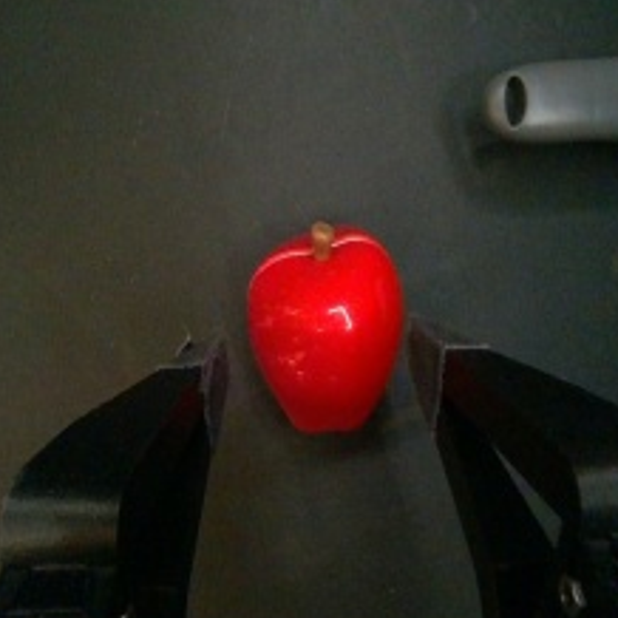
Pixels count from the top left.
Operator: Is the apple at (x=324, y=330) more in the foreground than the point at (x=205, y=143)?
Robot: yes
Operator: How far is the point at (x=191, y=154) from the apple at (x=324, y=330), in centimetres?
Robot: 8.4
Operator: Kindly provide the distance between the point at (x=205, y=143) and the point at (x=310, y=593). In centimetres, please.
Robot: 14.2
Operator: How far from the camera would you say the point at (x=418, y=474) is, in centimetres?
Robot: 17.9
Operator: Say how far the point at (x=446, y=114) is from the point at (x=137, y=250). In centimetres, please.
Robot: 13.1
Operator: What's the camera's distance to the point at (x=191, y=154), in centimetres?
Robot: 17.8
